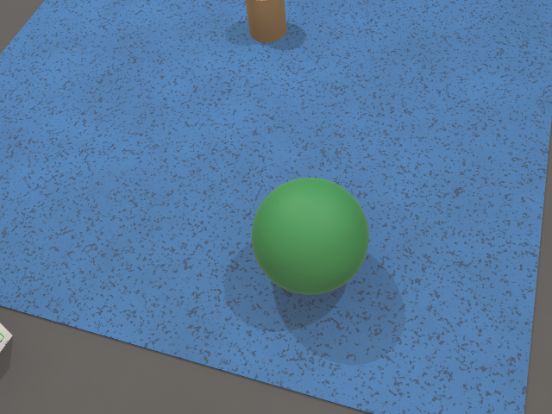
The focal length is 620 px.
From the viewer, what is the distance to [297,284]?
333mm

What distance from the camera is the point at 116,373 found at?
0.351 m

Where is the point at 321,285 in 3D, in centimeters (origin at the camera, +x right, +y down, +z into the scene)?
(2.4, 4.2, 33.3)

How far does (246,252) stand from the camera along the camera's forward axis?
39.0cm

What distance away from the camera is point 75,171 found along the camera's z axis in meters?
0.439

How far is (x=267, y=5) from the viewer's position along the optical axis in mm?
476

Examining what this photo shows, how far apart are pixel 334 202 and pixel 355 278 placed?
0.216 feet

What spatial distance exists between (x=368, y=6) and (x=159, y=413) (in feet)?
1.198

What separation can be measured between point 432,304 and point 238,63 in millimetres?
247

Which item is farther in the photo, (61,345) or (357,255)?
(61,345)

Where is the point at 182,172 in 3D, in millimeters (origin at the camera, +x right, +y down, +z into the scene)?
(-65, -24, 431)

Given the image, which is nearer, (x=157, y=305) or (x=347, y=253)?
(x=347, y=253)

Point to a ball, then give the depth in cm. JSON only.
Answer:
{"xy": [310, 235], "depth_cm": 32.0}

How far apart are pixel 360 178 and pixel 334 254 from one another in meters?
0.107

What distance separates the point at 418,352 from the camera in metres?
0.344

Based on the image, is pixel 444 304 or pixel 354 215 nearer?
pixel 354 215

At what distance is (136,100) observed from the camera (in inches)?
18.75

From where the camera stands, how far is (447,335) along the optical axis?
13.70 inches
